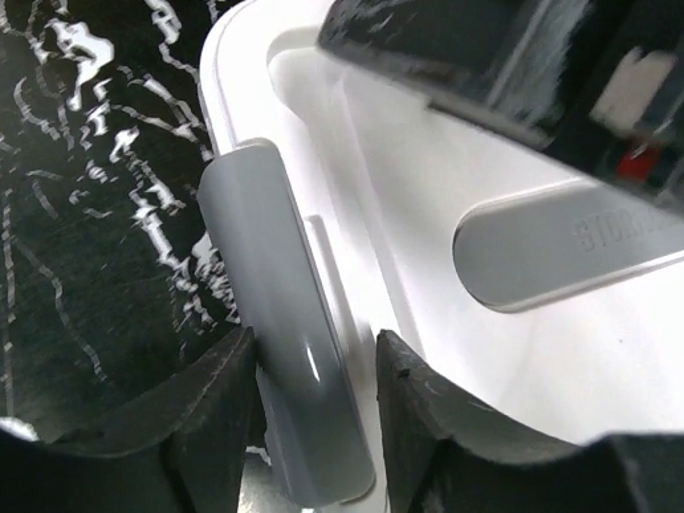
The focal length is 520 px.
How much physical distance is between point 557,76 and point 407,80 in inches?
1.24

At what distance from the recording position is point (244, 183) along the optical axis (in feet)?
0.476

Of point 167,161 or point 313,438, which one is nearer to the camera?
point 313,438

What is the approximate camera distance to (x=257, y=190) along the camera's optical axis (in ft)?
0.476

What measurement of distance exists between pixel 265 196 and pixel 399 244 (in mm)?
43

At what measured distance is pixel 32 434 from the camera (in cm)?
24.5

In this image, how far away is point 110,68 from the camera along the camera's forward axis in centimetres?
30.5

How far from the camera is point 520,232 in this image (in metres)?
0.171

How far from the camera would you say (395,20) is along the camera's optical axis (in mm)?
116

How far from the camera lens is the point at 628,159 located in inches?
3.53

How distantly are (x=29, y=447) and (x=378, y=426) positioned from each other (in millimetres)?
114

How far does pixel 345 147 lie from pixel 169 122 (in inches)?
7.40

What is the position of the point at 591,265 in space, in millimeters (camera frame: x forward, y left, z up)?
(175, -83, -3)

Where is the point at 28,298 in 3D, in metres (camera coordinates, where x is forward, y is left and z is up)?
(0.260, 0.163, -0.022)

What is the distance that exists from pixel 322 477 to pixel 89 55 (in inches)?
11.22

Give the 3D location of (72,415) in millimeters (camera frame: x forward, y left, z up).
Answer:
(253, 137, -81)

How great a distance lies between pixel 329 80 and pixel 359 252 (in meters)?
0.056

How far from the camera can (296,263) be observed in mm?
144

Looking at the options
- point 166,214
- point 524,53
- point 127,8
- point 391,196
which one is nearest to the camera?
point 524,53

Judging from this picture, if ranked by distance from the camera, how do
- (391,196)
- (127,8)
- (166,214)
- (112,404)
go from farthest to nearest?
(127,8) > (166,214) > (112,404) > (391,196)

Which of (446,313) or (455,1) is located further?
(446,313)

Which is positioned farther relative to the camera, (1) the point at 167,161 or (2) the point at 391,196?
(1) the point at 167,161

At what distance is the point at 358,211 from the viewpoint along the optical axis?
157 mm
